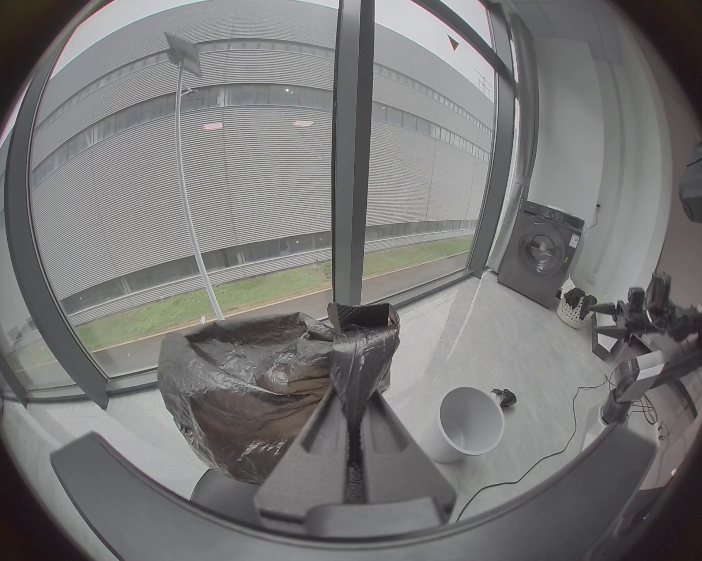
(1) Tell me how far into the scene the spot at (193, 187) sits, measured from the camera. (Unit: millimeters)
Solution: approx. 451 millimeters
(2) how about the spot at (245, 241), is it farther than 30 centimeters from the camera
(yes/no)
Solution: yes
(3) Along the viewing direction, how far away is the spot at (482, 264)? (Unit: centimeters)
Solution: approx. 159.9 centimeters
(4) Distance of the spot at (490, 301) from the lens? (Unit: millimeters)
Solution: approx. 1355 millimeters
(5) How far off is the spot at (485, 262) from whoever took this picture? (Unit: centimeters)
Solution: approx. 156.2 centimeters
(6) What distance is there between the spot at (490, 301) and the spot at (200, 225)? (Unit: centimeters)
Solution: approx. 189.6 centimeters
